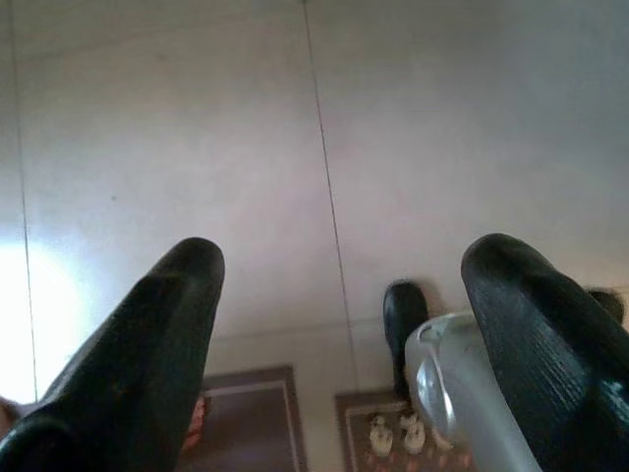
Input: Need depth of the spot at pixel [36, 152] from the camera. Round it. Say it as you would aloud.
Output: seventy-two centimetres
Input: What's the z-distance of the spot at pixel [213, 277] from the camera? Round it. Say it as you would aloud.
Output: nine centimetres
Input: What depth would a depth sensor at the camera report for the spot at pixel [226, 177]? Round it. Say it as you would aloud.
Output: sixty-eight centimetres
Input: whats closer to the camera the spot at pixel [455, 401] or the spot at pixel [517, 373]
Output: the spot at pixel [517, 373]
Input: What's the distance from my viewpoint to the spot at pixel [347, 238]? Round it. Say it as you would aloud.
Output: sixty-six centimetres
